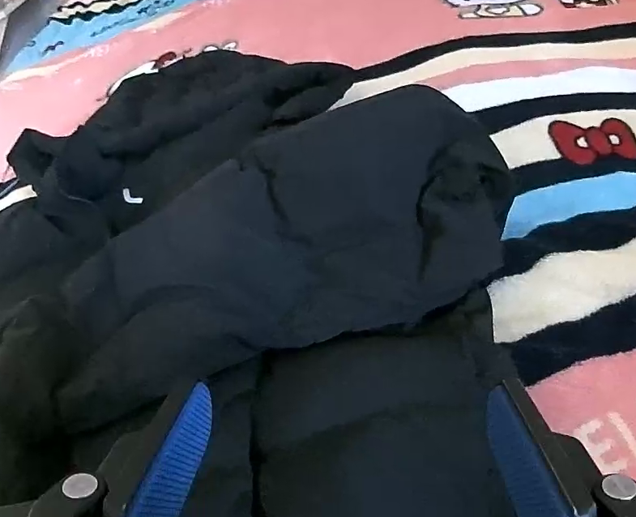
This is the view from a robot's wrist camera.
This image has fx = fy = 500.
Between the spot at column 579, row 48 and the spot at column 481, row 411, the nearer to the camera turns out to be the spot at column 481, row 411.
Looking through the camera, the spot at column 407, row 354 is about 23 cm away.
The spot at column 330, row 348 is at a depth of 25 cm.
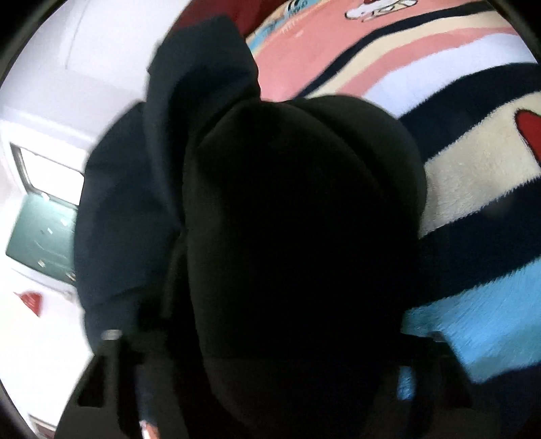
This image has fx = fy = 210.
Between the spot at column 273, row 87 and the spot at column 425, row 108, the nearer to the camera turns out to be the spot at column 425, row 108.
Looking through the camera, the spot at column 330, row 78 is about 18 cm away.
The spot at column 409, row 84 is at a depth of 10 cm.
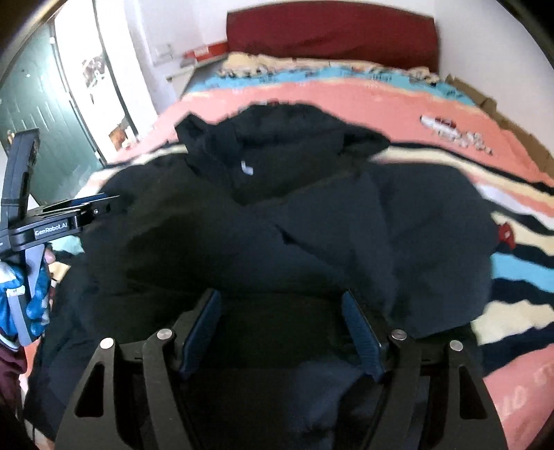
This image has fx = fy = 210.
Between the spot at column 410, row 96 and the spot at column 398, row 371, the nearer to the camera turns out to be the spot at column 398, row 371.
Looking through the camera, the spot at column 431, row 149 is about 34 cm away.
The spot at column 118, row 131 is at a depth of 186 cm.
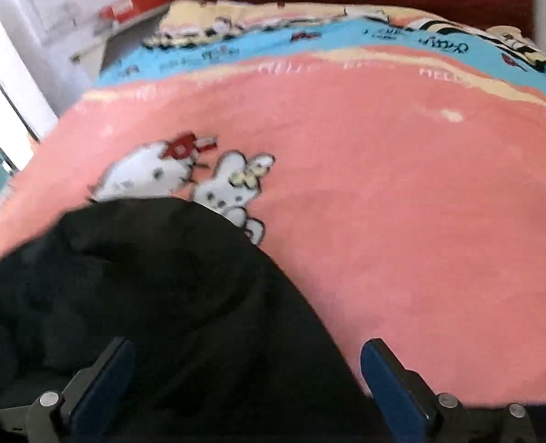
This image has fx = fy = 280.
Between the spot at column 151, row 412 and the spot at column 413, row 150, the nearer to the camera turns out to be the spot at column 151, row 412.
Looking through the camera, the spot at column 118, row 323 is about 15 cm away.
The spot at column 353, row 42 is at a depth of 49 cm.
